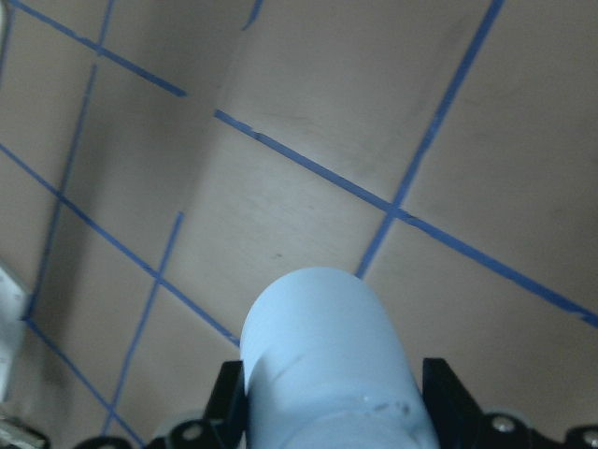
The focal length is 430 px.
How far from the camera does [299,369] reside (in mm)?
130

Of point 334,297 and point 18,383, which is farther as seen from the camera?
point 18,383

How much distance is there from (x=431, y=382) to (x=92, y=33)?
690 millimetres

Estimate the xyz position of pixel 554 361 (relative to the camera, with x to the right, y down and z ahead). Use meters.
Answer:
(0.217, 0.117, 0.370)

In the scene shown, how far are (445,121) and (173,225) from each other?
1.196ft

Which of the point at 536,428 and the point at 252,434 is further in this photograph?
the point at 536,428

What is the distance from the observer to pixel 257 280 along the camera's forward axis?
518 mm

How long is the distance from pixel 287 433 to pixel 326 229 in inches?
14.09

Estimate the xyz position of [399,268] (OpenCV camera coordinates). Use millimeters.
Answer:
(98, 44, 432)

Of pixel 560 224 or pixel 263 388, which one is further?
pixel 560 224

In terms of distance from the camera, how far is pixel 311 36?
46.4cm

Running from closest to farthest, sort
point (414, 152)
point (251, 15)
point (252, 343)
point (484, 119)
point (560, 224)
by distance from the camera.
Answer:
point (252, 343) → point (560, 224) → point (484, 119) → point (414, 152) → point (251, 15)

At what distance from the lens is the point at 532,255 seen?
1.228ft

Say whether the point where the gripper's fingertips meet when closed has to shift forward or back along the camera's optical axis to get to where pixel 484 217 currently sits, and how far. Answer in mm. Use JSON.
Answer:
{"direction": "forward", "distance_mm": 231}

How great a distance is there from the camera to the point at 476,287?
1.305 ft

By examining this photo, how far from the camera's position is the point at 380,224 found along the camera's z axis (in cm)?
44.0

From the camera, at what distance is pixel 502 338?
390mm

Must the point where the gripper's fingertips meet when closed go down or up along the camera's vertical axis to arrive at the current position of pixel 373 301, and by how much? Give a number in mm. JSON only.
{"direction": "up", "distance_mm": 26}

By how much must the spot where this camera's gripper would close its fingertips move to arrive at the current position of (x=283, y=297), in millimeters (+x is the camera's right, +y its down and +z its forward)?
(-19, -29, 11)

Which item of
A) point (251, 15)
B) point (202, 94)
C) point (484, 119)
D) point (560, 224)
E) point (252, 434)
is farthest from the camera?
point (202, 94)

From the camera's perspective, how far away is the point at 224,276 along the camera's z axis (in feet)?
1.78

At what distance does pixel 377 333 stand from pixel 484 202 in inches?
11.09

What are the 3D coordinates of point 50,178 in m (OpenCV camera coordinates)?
(-0.408, -0.076, 0.707)

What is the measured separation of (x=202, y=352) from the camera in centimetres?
56.7

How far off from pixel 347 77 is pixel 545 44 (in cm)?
17.9

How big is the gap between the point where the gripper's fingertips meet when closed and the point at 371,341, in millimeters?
27

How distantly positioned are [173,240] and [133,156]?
0.14m
